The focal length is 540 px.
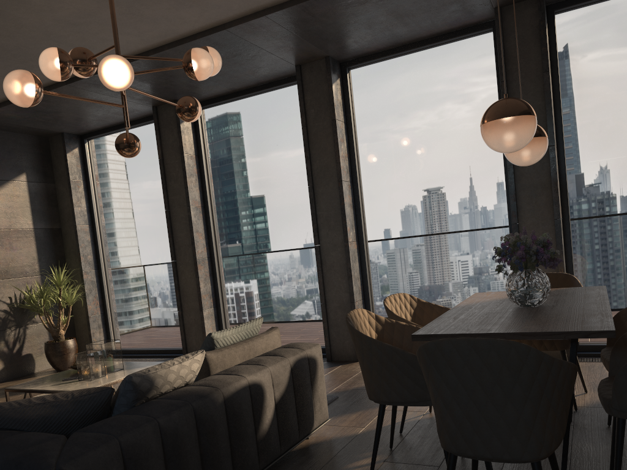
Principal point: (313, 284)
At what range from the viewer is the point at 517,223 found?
15.1 feet

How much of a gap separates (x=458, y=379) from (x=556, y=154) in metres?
3.46

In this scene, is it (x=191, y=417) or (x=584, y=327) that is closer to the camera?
(x=584, y=327)

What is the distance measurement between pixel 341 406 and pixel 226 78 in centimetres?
357

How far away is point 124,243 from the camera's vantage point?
7114mm

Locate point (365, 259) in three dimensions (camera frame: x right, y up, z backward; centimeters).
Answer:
(54, 25, -555)

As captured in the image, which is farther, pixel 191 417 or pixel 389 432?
pixel 389 432

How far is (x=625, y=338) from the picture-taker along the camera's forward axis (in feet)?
8.12

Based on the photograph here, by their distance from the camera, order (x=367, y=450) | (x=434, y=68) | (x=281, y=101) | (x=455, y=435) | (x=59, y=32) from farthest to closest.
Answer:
(x=281, y=101) > (x=434, y=68) > (x=59, y=32) > (x=367, y=450) > (x=455, y=435)

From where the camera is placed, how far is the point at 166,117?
20.4 feet

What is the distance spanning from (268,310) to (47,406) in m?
4.04

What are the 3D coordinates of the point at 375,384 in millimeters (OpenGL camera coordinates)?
(300, -486, -2640)

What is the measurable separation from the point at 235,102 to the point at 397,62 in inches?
75.3

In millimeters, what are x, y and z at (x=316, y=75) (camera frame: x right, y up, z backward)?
(33, 2061, -5330)

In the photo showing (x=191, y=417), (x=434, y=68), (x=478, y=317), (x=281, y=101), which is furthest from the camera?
(x=281, y=101)

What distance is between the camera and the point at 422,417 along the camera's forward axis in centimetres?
356

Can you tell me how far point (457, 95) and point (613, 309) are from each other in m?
2.35

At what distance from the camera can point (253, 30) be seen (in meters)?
4.45

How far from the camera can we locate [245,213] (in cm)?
621

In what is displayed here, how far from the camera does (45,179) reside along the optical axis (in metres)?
7.08

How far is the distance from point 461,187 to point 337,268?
1423 millimetres

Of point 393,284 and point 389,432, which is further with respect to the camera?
point 393,284

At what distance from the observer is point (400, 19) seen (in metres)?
4.54
